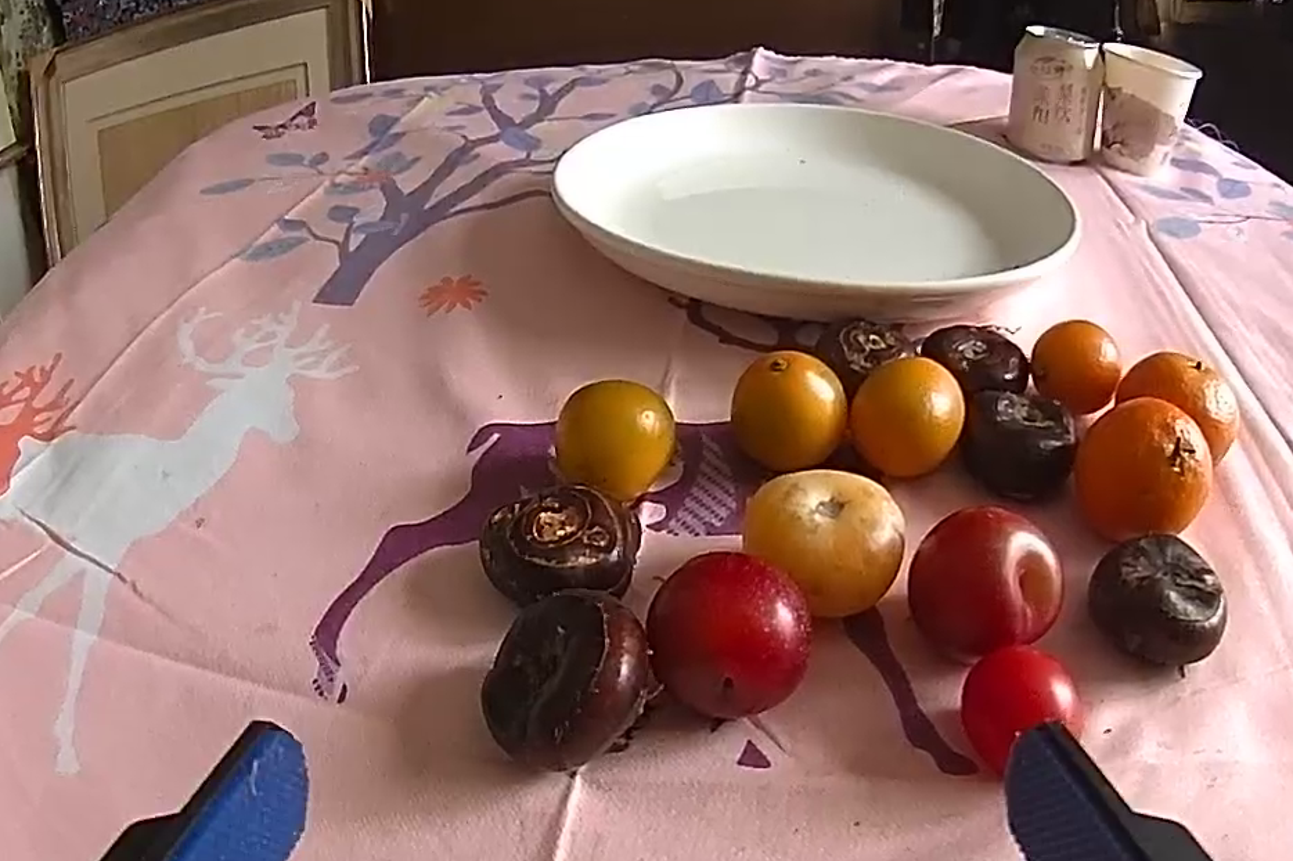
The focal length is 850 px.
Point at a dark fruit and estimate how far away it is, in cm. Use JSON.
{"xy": [568, 685], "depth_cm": 17.7}
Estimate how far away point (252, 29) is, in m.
1.08
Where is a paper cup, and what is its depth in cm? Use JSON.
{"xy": [1145, 86], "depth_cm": 45.3}
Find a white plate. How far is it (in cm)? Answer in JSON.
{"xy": [806, 211], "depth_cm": 41.7}
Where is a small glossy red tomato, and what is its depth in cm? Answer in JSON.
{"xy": [1014, 692], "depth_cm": 17.7}
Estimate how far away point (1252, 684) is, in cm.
19.2
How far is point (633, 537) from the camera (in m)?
0.23
